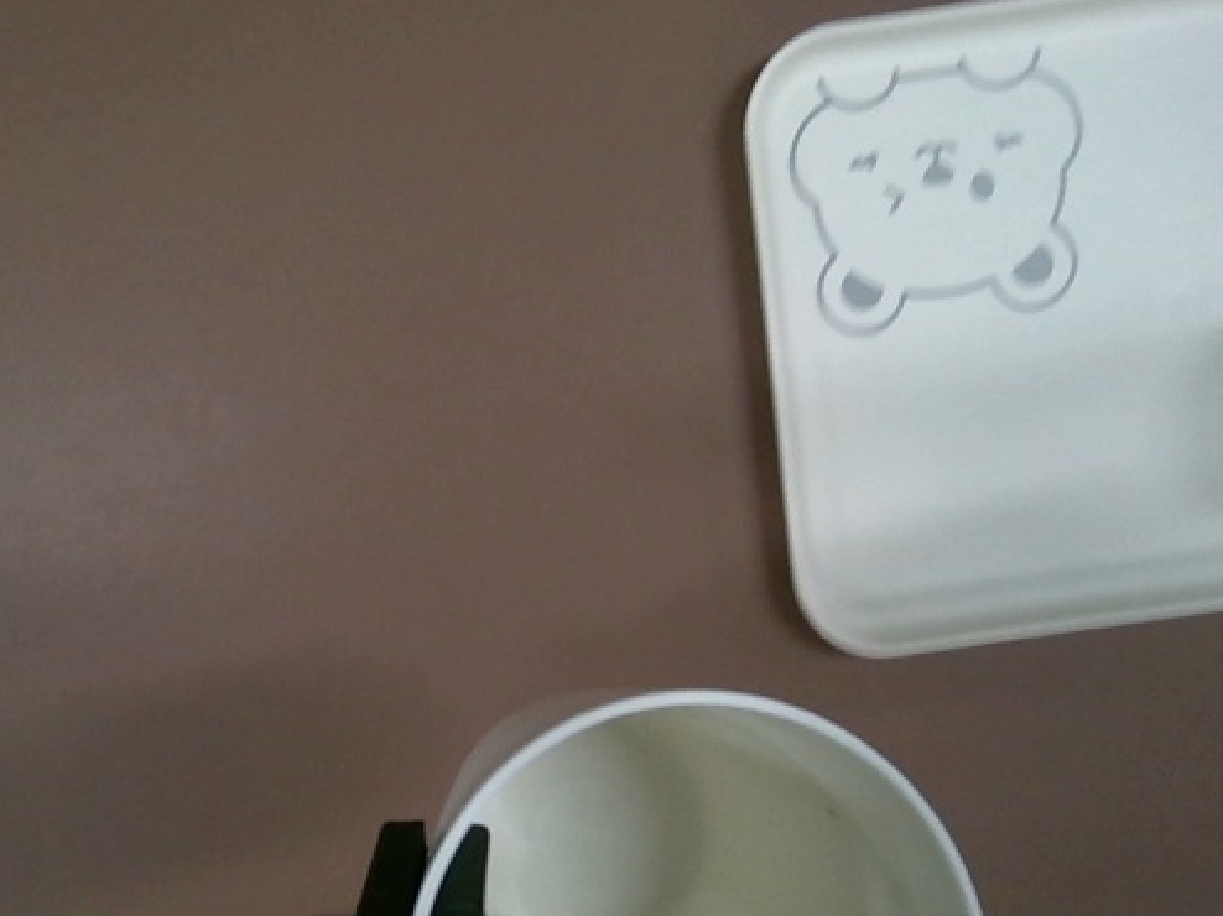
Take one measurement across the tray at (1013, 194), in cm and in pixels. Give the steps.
Real size ≈ 22.3 cm
Edge pixels: (1003, 2), (1073, 627)
Apparent size = √((1073 - 1003)² + (627 - 2)²) = 629 px
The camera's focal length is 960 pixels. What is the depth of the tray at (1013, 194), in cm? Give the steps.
Depth = focal length · real size / apparent size = 960 · 22.3 / 629 = 34.0 cm
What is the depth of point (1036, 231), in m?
0.34
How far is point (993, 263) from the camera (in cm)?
34.3
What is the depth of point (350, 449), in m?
0.35
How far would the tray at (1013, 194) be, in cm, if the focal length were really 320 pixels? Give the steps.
Depth = focal length · real size / apparent size = 320 · 22.3 / 629 = 11.3 cm
